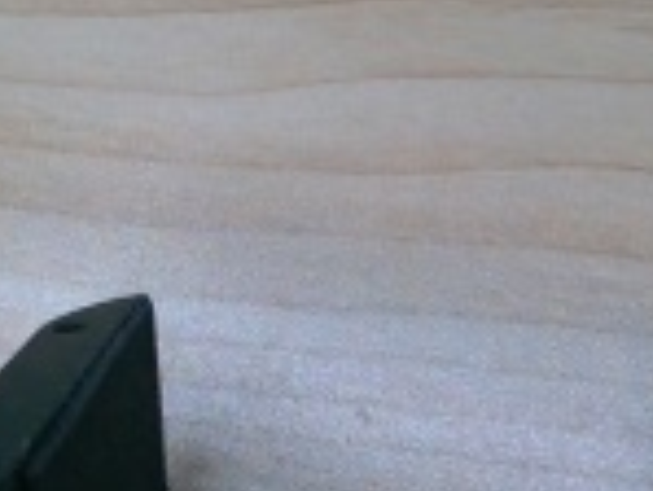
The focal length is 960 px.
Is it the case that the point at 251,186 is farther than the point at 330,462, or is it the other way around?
the point at 251,186

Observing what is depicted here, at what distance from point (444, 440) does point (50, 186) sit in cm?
6.1

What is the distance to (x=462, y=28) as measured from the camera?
140 millimetres

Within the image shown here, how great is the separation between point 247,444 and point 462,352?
2.7 cm

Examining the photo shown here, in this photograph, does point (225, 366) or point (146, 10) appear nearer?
point (225, 366)

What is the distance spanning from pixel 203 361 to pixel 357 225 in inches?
1.03

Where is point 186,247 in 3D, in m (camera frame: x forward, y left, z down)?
(0.121, 0.017, 0.000)

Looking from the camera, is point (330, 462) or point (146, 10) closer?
point (330, 462)

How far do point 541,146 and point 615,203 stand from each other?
0.013 meters

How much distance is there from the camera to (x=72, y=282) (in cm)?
11.8

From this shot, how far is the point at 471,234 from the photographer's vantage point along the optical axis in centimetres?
12.0

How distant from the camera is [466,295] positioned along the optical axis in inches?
4.51

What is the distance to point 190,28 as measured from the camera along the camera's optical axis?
142 mm

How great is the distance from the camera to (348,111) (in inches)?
5.20

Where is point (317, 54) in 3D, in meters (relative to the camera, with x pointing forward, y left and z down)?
(0.138, 0.001, -0.027)

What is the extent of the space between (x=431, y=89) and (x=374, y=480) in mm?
57

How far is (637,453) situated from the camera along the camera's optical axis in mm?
102

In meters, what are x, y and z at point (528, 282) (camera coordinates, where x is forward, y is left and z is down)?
(0.115, -0.025, 0.005)

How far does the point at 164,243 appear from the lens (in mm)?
121

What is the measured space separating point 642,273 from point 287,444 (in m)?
0.048

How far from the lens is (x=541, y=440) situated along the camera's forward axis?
10.4cm
